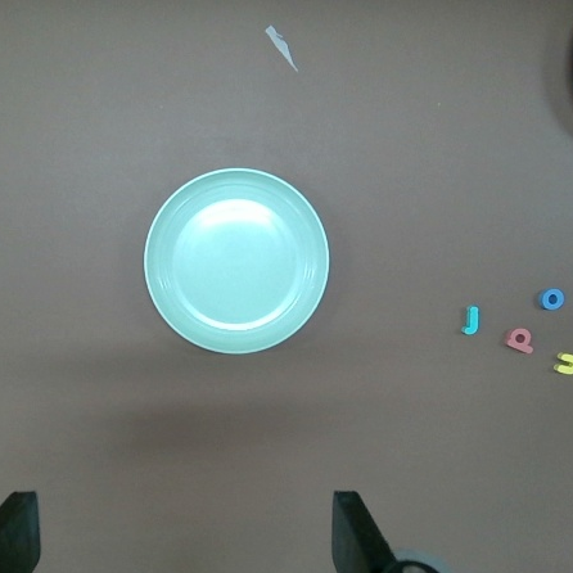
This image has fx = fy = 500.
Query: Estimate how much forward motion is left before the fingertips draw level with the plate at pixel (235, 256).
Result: 0.397 metres
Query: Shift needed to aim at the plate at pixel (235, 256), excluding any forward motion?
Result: Right by 0.029 metres, up by 0.092 metres
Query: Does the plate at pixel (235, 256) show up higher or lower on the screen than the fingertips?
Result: Higher
